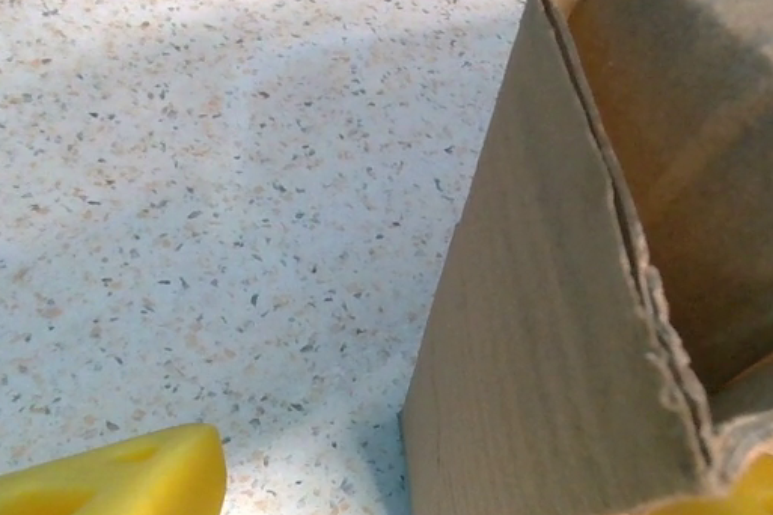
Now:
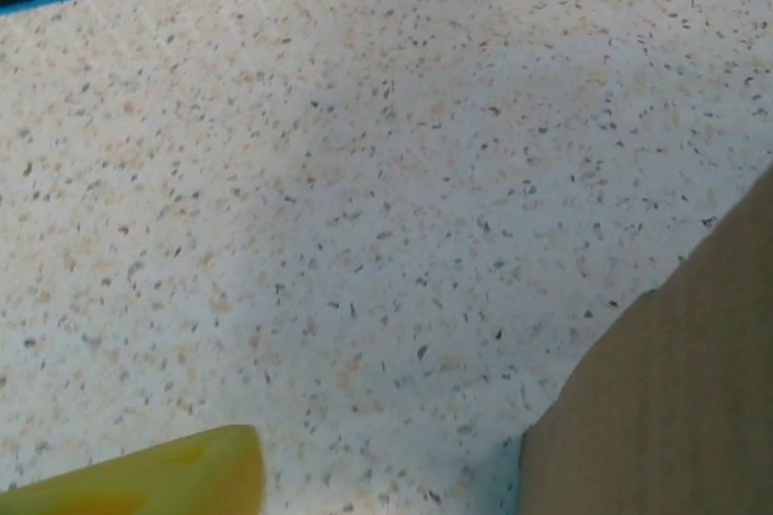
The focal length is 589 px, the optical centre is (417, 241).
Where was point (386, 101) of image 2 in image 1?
[164, 102]
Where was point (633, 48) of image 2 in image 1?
[364, 29]
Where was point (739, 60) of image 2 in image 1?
[443, 28]
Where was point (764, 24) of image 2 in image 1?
[454, 0]
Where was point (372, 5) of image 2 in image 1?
[126, 19]
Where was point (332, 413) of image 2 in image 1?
[189, 370]
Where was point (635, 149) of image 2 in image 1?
[383, 106]
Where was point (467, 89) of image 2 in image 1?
[236, 80]
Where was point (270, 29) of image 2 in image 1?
[24, 52]
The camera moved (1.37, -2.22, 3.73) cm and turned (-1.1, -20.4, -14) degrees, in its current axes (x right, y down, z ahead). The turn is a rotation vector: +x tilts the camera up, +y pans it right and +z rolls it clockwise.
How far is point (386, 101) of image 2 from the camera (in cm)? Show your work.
Same point in image 1: (164, 102)
Lens distortion: small
Without the rotation = (164, 102) rotated by (1.1, 20.4, 14) degrees = (424, 72)
Shift in x = 424 - 386 = 38 px
Pixels from centre = 424 - 417 = 7 px
Depth = (focal length × move right - pixels from centre × move ahead) / shift = (589 × 1.37 - 7 × 3.73) / 38 = (806.93 - 26.11) / 38 = 780.82 / 38 = 20.5 cm
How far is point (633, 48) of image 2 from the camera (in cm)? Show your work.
Same point in image 1: (364, 29)
Lens distortion: small
Without the rotation = (364, 29) rotated by (1.1, 20.4, 14) degrees = (635, 25)
Shift in y = 25 - 48 = -23 px
Pixels from centre = 25 - 241 = -216 px
Depth = (focal length × move down - pixels from centre × move ahead) / shift = (589 × (-2.22) - (-216) × 3.73) / (-23) = (-1307.58 - (-805.68)) / (-23) = -501.9 / (-23) = 21.8 cm
